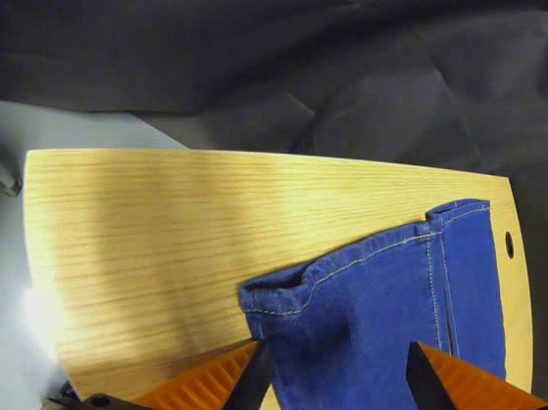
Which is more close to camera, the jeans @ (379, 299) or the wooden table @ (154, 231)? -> wooden table
